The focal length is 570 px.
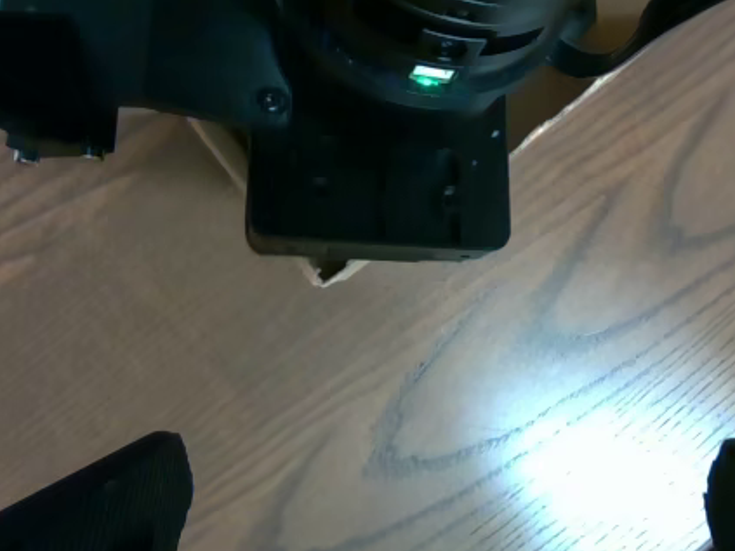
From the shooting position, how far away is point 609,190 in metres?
0.312

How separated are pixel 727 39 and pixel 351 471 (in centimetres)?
33.6

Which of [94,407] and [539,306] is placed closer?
[539,306]

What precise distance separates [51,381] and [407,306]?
0.208 m

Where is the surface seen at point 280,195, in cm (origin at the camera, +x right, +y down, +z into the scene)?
(-2.0, -1.9, 13.9)

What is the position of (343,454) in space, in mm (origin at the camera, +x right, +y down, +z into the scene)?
(-13, 103, 331)

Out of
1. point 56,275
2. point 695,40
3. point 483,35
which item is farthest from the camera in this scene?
point 56,275

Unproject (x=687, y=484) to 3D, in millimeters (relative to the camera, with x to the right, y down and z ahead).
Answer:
(188, 124, 311)

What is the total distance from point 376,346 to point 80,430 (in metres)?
0.175

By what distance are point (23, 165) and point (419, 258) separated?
28.7 cm

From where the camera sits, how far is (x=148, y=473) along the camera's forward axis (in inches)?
3.72

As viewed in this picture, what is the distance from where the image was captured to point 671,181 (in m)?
0.308

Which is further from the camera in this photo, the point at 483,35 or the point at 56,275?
the point at 56,275

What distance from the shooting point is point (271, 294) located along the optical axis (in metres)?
0.333

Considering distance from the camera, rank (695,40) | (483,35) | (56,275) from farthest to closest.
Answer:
(56,275) > (695,40) > (483,35)

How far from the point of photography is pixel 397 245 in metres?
0.143

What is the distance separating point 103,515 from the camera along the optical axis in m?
0.083

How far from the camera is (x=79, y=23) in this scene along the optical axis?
0.441 feet

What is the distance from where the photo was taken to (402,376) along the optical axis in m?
0.326

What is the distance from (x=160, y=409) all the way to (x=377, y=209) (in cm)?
25.1

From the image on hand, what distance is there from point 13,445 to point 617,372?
350mm

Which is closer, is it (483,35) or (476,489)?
(483,35)

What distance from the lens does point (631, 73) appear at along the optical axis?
31.0 centimetres
